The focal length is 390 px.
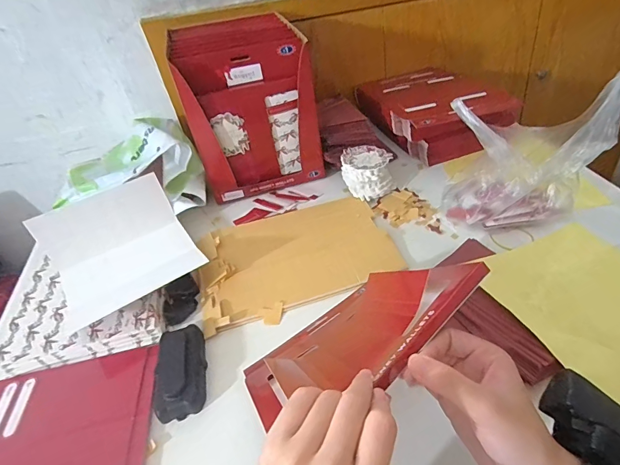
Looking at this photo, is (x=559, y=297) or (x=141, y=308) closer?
(x=559, y=297)

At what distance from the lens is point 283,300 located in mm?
520

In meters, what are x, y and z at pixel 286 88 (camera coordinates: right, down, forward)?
(-0.035, -0.228, 0.626)

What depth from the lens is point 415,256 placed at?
0.547 m

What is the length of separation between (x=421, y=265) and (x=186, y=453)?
1.155 ft

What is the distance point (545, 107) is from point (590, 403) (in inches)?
41.37

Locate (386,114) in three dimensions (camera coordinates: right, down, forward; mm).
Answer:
(147, -223, 731)

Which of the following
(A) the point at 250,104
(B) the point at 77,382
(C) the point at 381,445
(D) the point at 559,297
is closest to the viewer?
(C) the point at 381,445

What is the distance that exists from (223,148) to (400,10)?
497 millimetres

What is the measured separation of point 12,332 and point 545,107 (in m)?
1.251

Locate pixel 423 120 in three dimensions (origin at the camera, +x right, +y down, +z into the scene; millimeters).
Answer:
(192, -190, 642)

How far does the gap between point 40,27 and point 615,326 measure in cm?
97.5

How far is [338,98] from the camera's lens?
2.740 feet

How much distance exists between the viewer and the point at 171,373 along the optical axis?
45.0cm

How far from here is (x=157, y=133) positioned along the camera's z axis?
2.234 ft

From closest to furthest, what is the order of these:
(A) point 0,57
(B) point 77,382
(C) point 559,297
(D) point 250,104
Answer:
(C) point 559,297 < (B) point 77,382 < (D) point 250,104 < (A) point 0,57

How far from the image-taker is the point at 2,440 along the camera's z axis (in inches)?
17.42

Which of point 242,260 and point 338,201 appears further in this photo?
point 338,201

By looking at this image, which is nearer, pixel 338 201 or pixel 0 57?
pixel 338 201

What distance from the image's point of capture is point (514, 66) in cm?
95.0

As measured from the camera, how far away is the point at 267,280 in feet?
1.788

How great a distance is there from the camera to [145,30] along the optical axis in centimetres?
73.9

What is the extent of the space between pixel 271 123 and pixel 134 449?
48.2 cm
